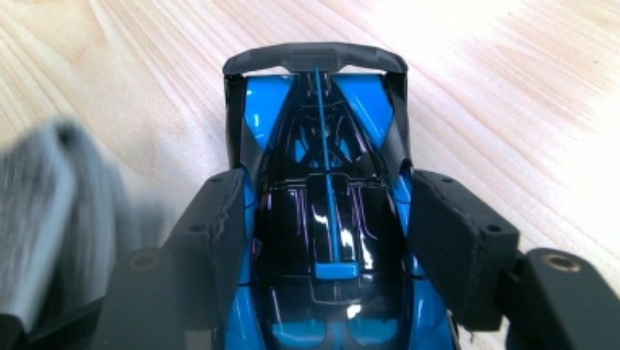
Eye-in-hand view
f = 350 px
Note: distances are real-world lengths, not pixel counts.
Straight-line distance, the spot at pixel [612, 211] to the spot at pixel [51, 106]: 242 millimeters.
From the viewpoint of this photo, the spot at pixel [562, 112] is 170 millimeters away.
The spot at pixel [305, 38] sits 186 millimeters from the camera.
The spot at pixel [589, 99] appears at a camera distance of 174 millimeters.
